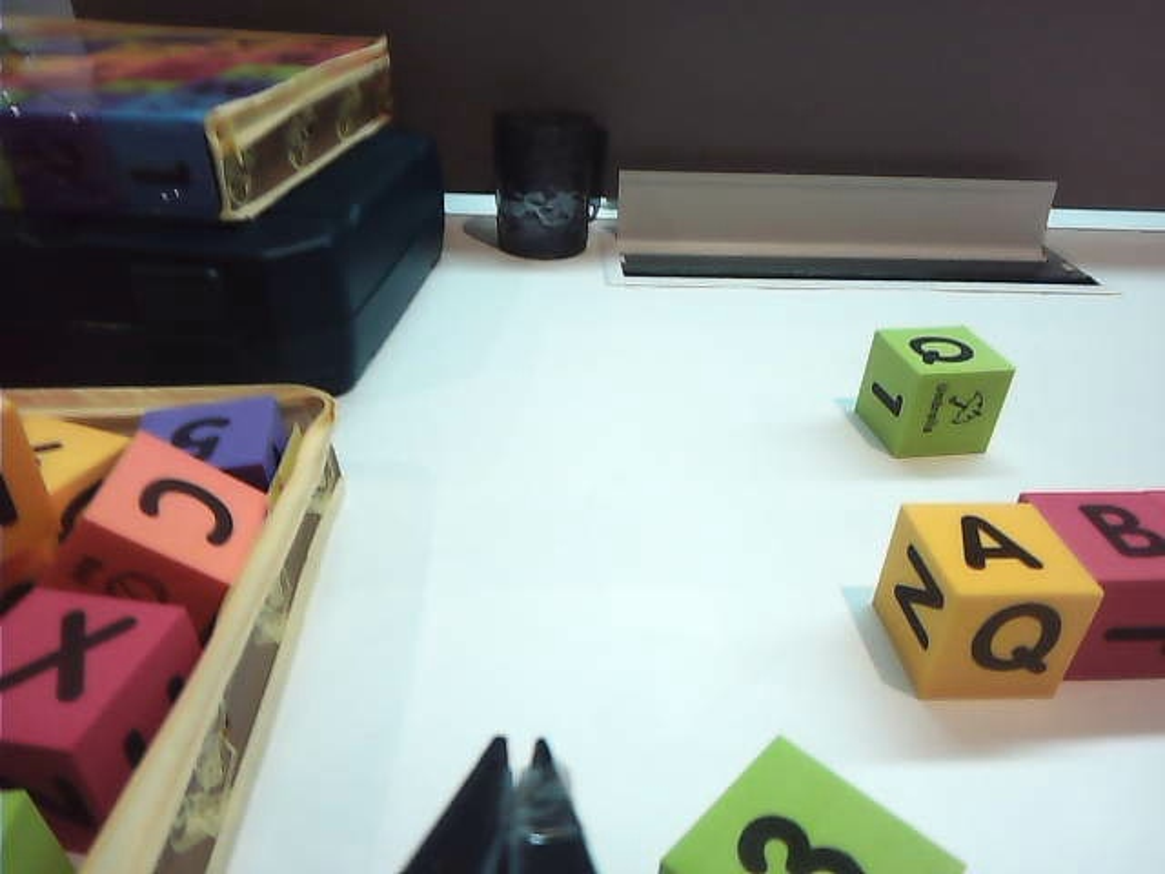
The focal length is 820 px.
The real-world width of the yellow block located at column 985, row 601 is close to 0.077 m.
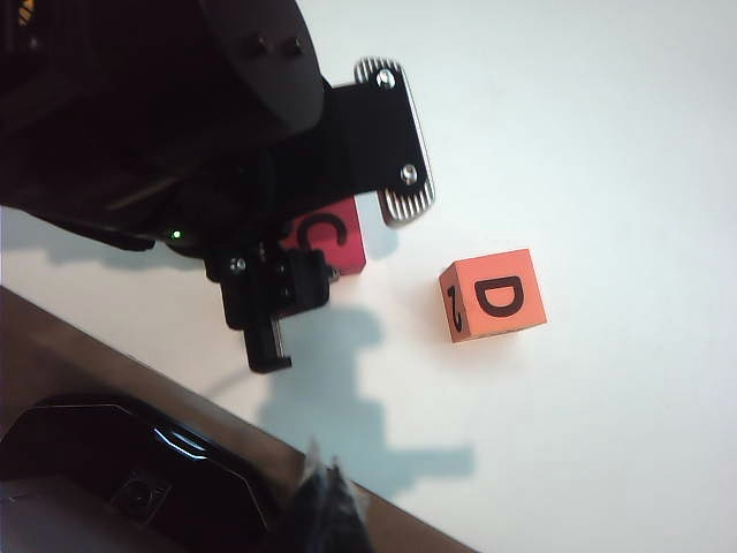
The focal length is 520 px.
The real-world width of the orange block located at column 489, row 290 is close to 0.064 m.
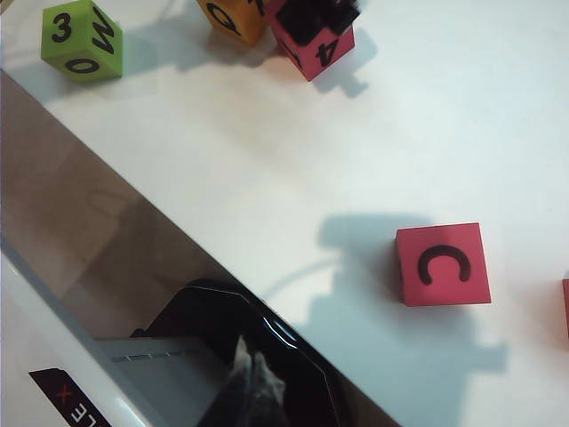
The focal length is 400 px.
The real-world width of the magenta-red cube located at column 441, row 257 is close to 0.051 m.
